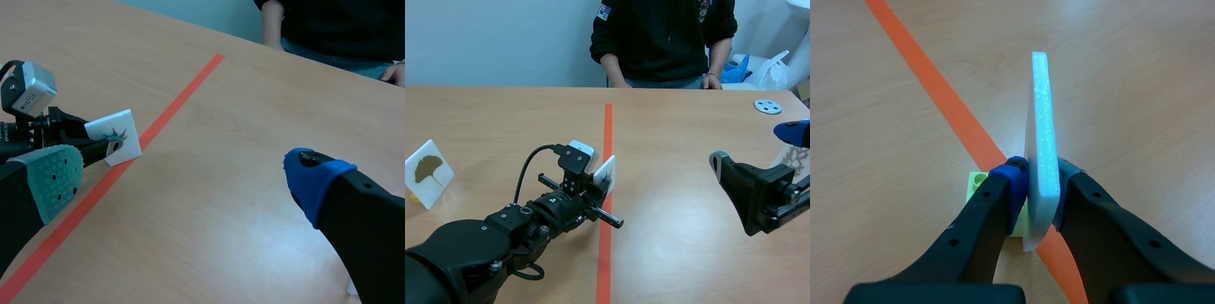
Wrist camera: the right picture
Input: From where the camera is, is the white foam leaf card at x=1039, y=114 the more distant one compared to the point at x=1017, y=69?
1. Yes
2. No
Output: 2. No
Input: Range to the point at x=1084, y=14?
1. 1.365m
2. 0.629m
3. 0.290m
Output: 3. 0.290m
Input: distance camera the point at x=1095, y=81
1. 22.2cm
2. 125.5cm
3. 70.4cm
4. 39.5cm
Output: 1. 22.2cm
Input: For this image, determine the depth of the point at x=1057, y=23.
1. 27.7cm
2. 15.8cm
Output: 1. 27.7cm
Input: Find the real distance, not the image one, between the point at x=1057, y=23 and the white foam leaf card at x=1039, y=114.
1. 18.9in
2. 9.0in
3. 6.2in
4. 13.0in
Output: 2. 9.0in
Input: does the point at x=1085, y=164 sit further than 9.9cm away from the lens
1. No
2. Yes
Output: 2. Yes
